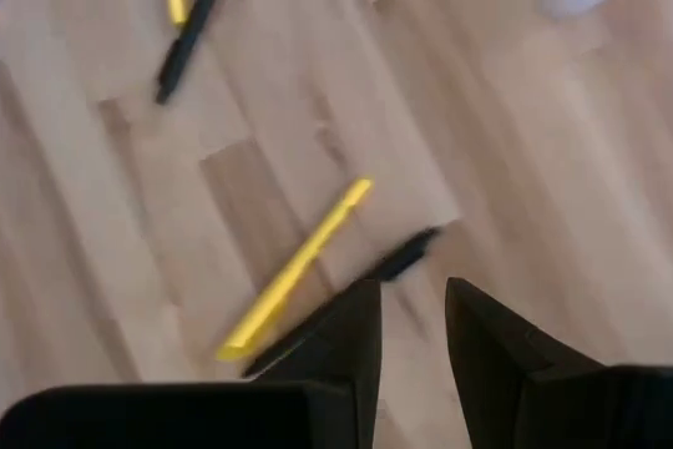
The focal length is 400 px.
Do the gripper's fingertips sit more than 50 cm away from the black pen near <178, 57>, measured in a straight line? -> No
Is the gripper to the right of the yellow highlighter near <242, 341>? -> Yes
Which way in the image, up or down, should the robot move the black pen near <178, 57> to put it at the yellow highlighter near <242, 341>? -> Down
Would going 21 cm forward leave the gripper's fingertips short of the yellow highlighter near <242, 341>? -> No
